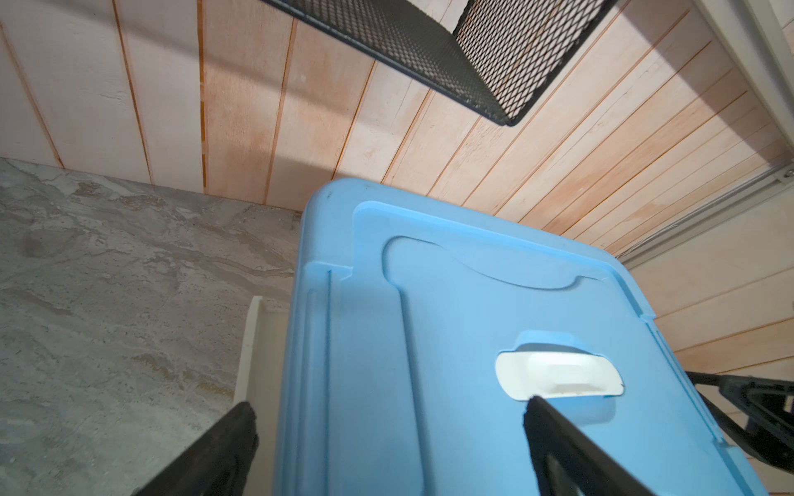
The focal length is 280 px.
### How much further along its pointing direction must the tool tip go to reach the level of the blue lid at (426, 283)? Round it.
0.08 m from the fingertips.

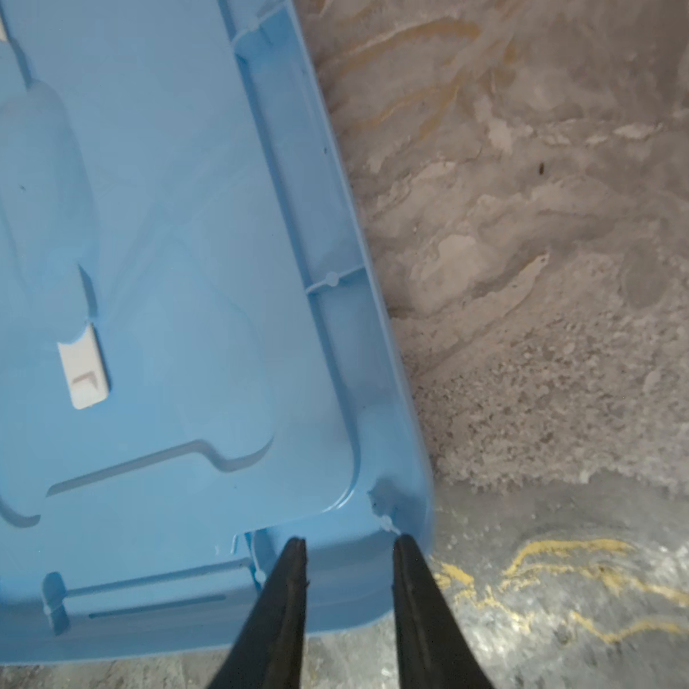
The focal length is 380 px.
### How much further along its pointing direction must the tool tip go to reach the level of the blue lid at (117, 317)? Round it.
0.07 m from the fingertips.

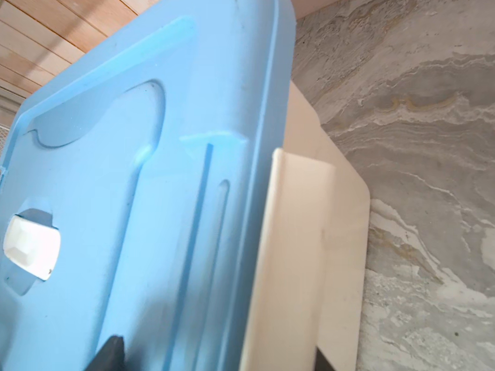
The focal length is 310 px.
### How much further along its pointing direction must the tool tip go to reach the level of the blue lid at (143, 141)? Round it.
0.05 m from the fingertips.

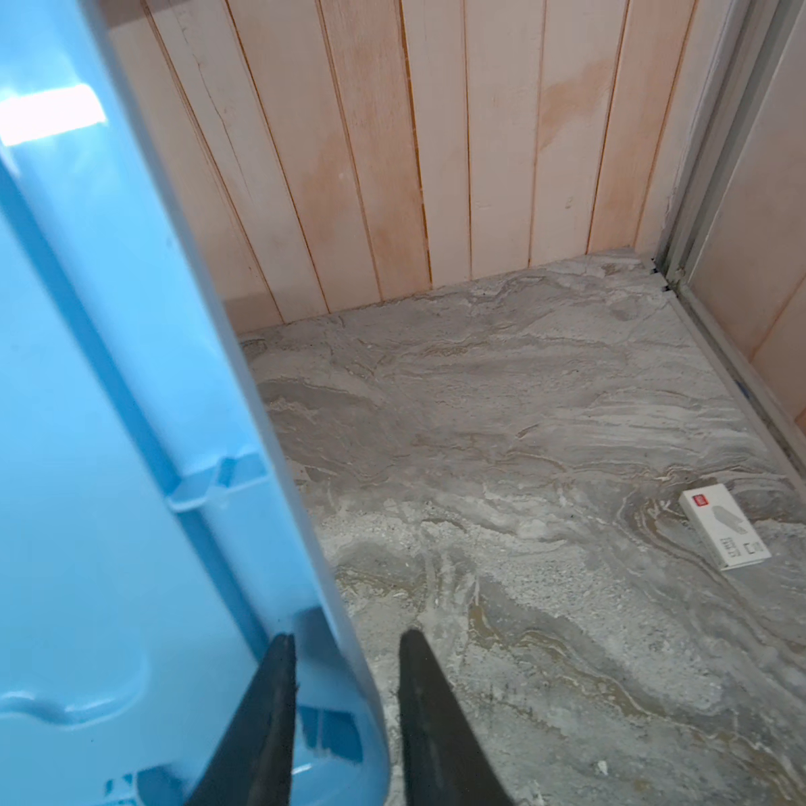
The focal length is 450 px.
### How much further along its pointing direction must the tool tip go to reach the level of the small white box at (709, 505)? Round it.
0.21 m from the fingertips.

